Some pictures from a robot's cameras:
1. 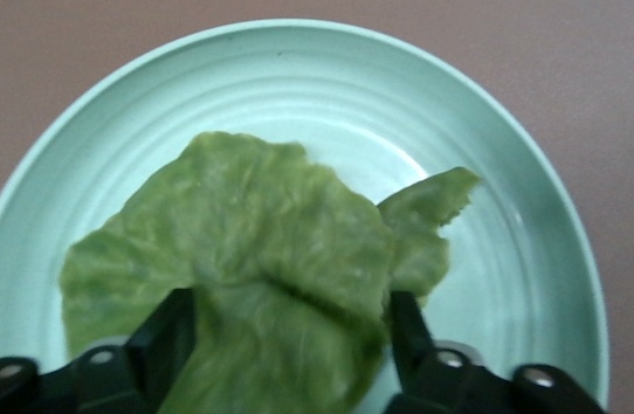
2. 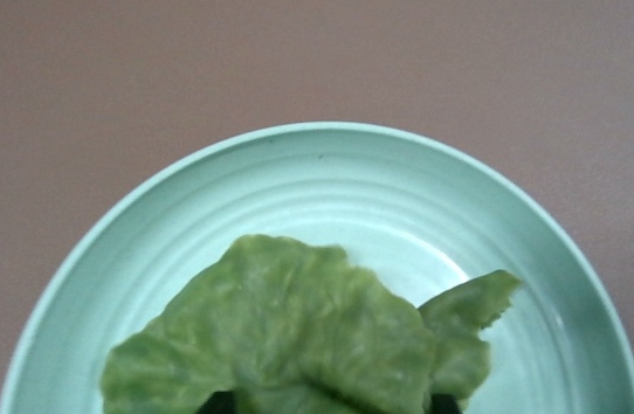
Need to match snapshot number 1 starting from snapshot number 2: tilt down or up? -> down
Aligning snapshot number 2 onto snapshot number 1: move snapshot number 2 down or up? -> up
